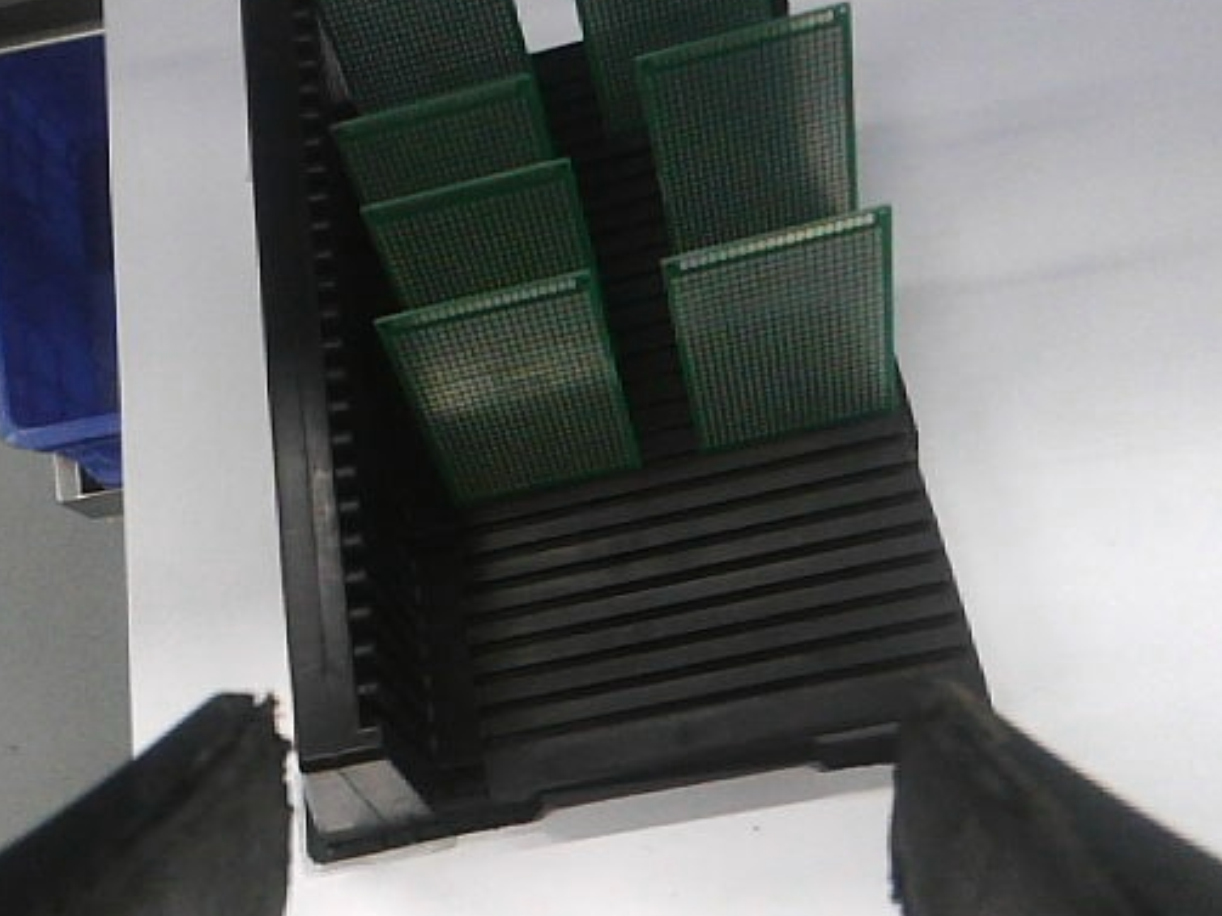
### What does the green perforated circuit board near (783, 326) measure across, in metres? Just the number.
0.058

